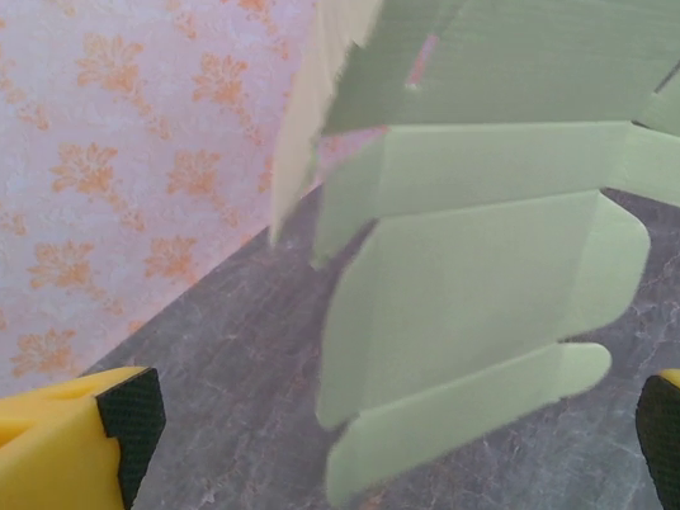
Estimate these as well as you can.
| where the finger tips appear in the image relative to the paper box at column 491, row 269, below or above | Below. |
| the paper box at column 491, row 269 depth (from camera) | 0.24 meters. |
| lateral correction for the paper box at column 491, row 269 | Right. |
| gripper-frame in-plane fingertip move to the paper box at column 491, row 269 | Right 0.04 meters, down 0.06 meters. |
